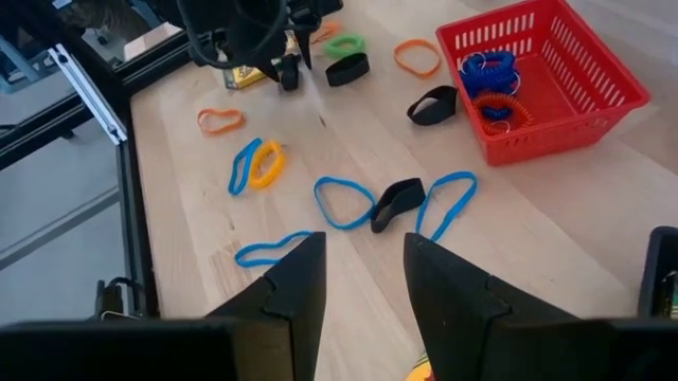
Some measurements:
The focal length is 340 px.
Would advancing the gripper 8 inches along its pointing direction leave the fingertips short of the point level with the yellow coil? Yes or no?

Yes.

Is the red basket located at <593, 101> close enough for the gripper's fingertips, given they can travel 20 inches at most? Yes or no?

Yes.

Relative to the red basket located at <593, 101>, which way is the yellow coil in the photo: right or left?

left

